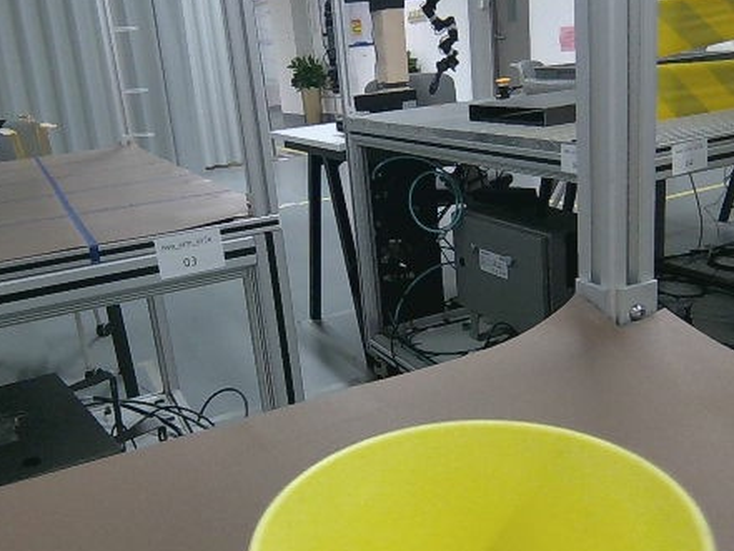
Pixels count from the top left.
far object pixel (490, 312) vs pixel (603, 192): Pixel (490, 312)
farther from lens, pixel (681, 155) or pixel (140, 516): Pixel (681, 155)
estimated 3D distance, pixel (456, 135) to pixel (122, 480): 1.454 metres
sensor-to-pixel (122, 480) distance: 0.333 metres
